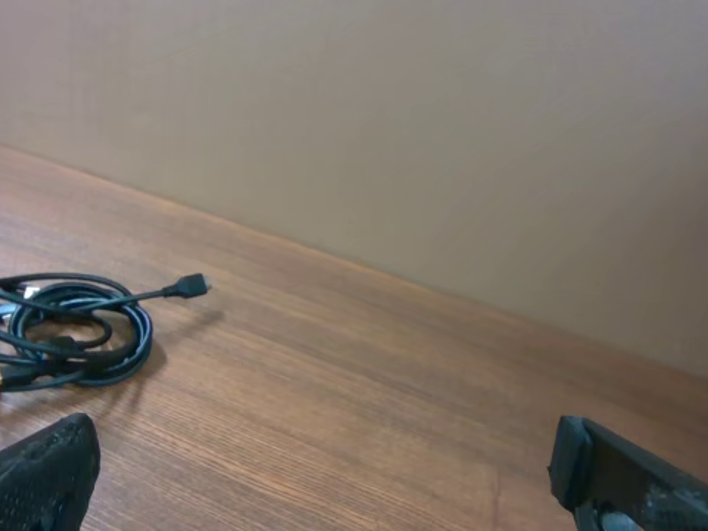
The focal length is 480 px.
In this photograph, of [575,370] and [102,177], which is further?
[102,177]

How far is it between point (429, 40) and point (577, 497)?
1.756ft

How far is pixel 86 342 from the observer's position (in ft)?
1.169

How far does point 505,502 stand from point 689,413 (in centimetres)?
30.3

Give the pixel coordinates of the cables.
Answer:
(28, 332)

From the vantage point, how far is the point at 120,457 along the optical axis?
28.9cm

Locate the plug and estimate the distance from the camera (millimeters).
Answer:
(193, 286), 427 millimeters

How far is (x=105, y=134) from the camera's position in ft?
2.192

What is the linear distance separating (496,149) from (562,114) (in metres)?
0.077

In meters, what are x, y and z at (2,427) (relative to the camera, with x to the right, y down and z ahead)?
(-0.218, 0.100, 0.285)

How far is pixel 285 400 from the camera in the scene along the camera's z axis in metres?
0.375

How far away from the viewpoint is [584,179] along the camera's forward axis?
0.553 m

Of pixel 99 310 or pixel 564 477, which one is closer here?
pixel 564 477

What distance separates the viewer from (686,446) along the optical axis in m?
0.462

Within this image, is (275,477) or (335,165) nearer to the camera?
(275,477)

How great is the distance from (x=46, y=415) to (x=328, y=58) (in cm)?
46.6

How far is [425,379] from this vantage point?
0.449 meters

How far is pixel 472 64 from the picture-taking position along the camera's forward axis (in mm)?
535

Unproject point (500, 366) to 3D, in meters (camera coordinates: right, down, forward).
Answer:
(0.153, 0.105, 0.506)
